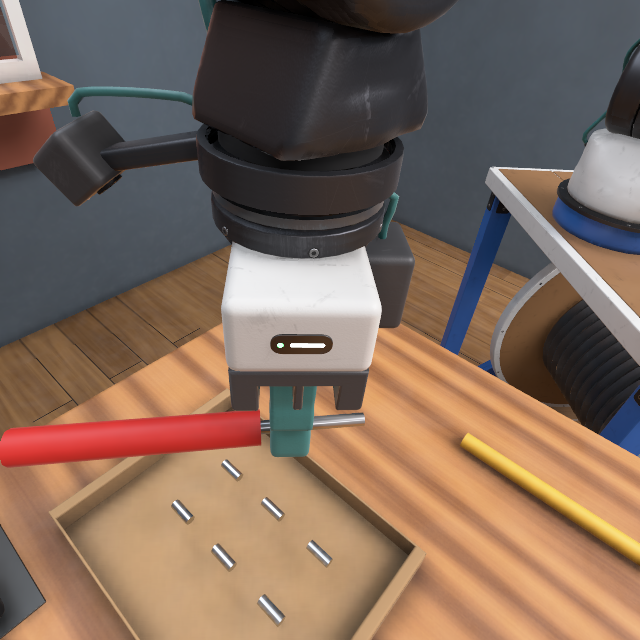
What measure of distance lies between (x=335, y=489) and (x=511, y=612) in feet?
0.53

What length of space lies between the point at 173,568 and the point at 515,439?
0.34 meters

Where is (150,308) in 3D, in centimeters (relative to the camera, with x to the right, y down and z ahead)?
(-66.5, -4.5, 173.0)

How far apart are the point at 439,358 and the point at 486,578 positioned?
249mm

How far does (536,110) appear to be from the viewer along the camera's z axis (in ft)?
5.73

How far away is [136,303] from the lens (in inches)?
68.79

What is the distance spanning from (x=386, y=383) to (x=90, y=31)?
1410mm

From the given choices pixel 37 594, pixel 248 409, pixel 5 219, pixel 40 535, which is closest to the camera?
pixel 248 409

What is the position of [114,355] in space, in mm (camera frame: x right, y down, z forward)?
(-712, 123, 1527)

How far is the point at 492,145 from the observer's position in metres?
1.92

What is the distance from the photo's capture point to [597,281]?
0.56 m

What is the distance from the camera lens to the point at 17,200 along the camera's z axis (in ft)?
4.41

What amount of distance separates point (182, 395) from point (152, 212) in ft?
4.71

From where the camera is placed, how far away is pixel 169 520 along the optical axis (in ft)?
1.21

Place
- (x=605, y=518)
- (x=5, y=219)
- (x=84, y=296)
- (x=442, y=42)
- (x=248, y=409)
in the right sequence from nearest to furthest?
(x=248, y=409), (x=605, y=518), (x=5, y=219), (x=84, y=296), (x=442, y=42)

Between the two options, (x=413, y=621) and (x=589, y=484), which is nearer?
(x=413, y=621)

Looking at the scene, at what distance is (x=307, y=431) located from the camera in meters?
0.22

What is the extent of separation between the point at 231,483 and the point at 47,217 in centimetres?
139.8

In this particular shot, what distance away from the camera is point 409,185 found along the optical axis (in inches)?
89.66

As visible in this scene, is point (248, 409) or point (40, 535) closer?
point (248, 409)

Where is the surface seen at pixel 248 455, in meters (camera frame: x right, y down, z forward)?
(-0.068, 0.130, 0.421)

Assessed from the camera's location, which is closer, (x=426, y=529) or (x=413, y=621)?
(x=413, y=621)

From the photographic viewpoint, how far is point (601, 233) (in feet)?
2.01
